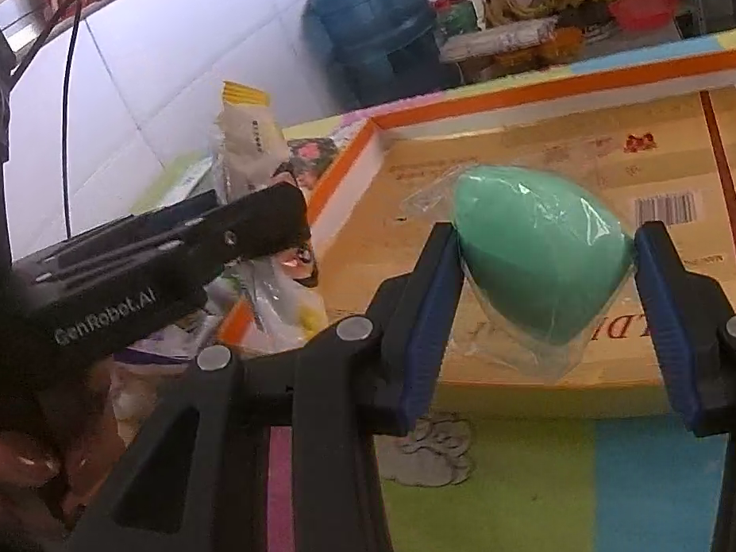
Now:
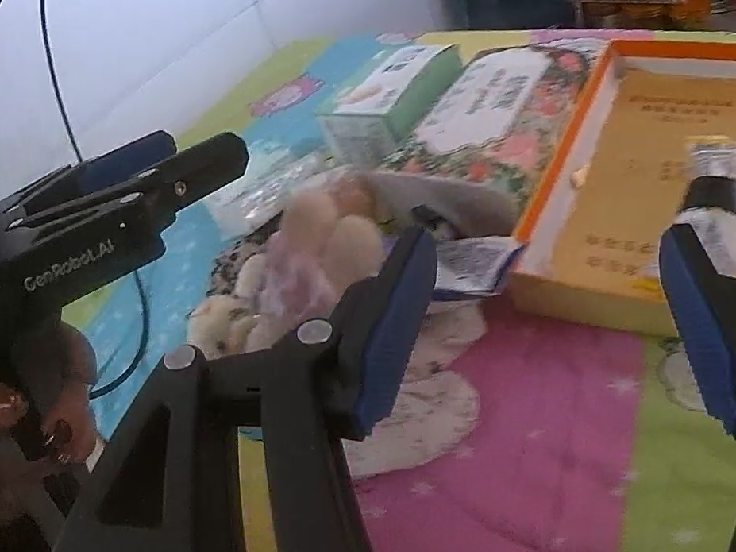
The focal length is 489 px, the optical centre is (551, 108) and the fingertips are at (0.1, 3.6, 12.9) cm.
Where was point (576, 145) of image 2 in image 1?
[314, 230]
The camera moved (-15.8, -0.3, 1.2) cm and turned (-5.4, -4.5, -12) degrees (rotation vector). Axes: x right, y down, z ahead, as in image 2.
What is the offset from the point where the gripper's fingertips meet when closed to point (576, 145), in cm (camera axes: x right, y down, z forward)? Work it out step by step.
Same point in image 1: (314, 230)
Lens distortion: too large to triangulate
Depth by eye ≈ 29.6 cm
Right of the camera = (x − centre x) × depth / focal length = (576 − 551) × 29.6 / 489 = 1.5 cm
Down from the camera = (y − centre y) × depth / focal length = (145 − 108) × 29.6 / 489 = 2.2 cm
Offset = (right, down, depth) − fingertips = (1.5, 2.2, 29.6) − (0.1, 3.6, 12.9) = (1.4, -1.4, 16.7) cm
Between the fingers? no
